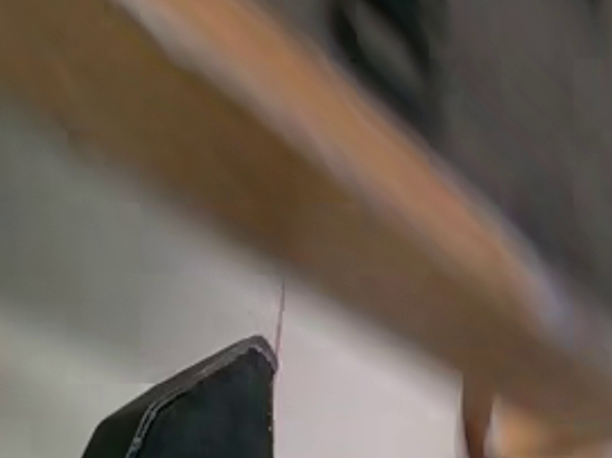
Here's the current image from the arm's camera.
Prompt: Depth estimate for the spot at pixel x=175, y=382, please. Roughly is fine.
Response: The depth is 99 mm.

Prompt: What's the depth of the spot at pixel x=265, y=84 in this frame? Roughly is fine.
Response: I'd say 103 mm.

Prompt: Camera-to-spot at pixel x=159, y=409 range? Roughly is fine.
Response: I'd say 91 mm.

Prompt: Estimate the distance from the camera to the spot at pixel x=245, y=452. Roughly is fine.
Response: 101 mm or so.

Prompt: For this image, determine the depth of the spot at pixel x=165, y=41. Roughly is fine.
Response: It's about 94 mm away.

Prompt: What's the distance from my viewpoint to the spot at pixel x=105, y=34? Roughly is fine.
Response: Maybe 95 mm.

